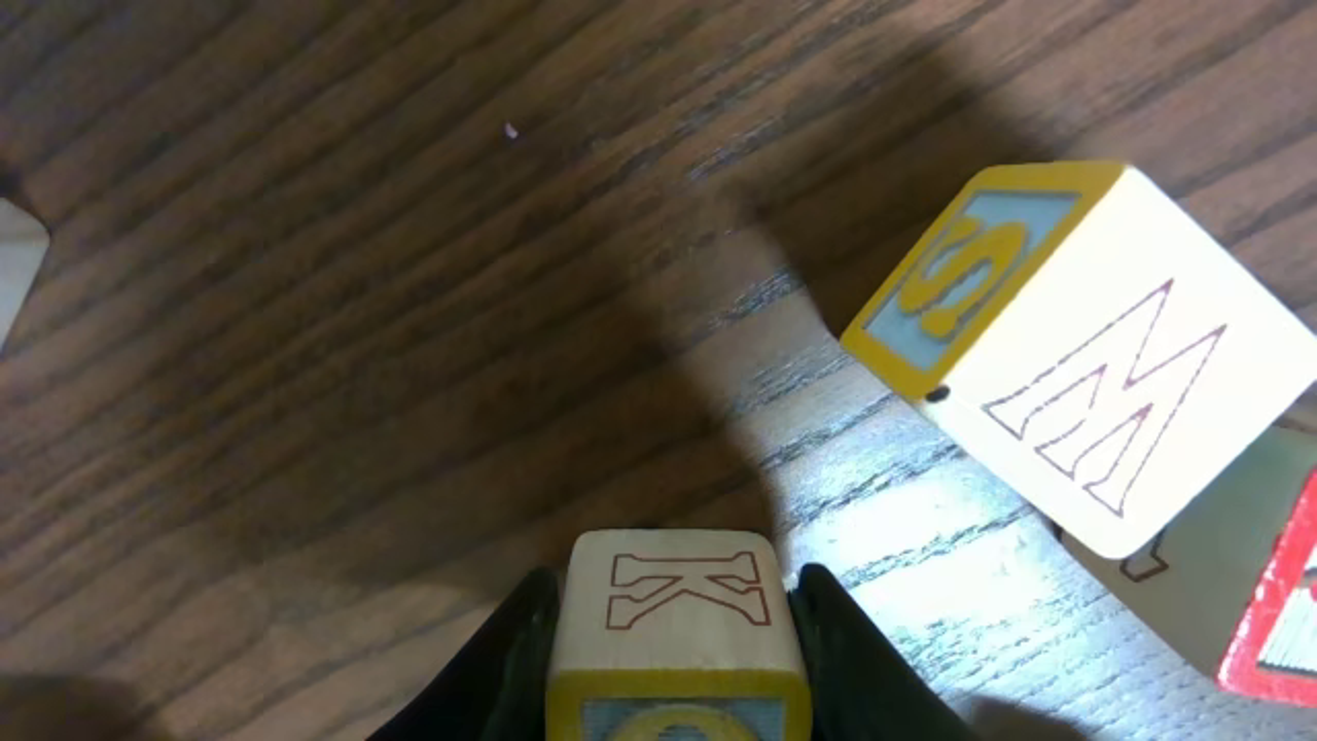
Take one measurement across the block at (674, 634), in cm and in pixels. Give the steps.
Real span ≈ 2.8 cm
Edges: (556, 634), (795, 634)
Span in the image = 795 - 556 = 239 px
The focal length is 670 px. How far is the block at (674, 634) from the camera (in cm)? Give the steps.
Depth = focal length * real span / span in the image = 670 * 2.8 / 239 = 7.8 cm
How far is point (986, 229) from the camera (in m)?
0.075
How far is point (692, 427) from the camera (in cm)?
9.7
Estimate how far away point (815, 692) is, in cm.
7.8
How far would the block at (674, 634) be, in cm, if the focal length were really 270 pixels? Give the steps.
Depth = focal length * real span / span in the image = 270 * 2.8 / 239 = 3.2 cm
